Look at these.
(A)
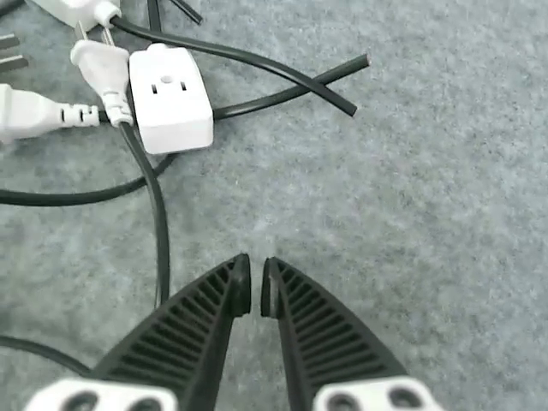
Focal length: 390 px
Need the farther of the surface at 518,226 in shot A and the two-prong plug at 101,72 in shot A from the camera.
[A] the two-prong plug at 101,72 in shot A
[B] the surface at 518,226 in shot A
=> [B] the surface at 518,226 in shot A
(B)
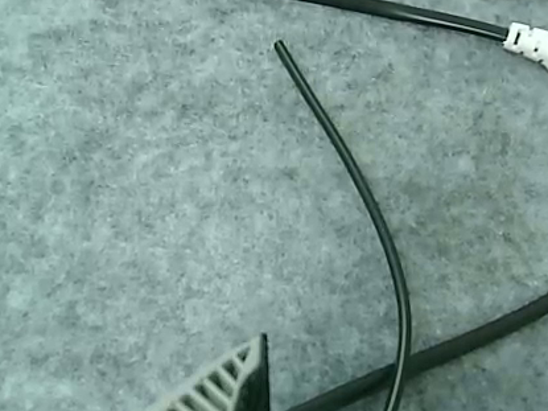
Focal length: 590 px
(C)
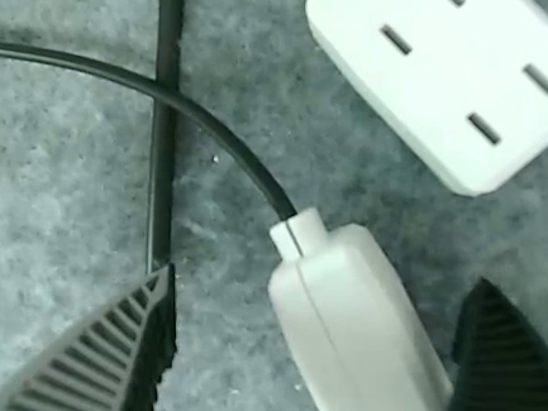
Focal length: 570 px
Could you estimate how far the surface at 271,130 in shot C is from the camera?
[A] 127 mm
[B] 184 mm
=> [A] 127 mm
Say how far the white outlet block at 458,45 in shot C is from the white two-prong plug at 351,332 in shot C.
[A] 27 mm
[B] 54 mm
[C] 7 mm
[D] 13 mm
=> [B] 54 mm
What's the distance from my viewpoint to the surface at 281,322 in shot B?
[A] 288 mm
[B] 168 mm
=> [B] 168 mm
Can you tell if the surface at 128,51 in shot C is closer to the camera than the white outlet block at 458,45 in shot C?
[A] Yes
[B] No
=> [B] No
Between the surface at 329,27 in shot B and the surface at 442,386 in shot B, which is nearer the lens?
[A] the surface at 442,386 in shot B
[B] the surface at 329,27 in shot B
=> [A] the surface at 442,386 in shot B
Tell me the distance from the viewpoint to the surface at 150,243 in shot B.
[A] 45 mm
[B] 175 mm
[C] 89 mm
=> [B] 175 mm
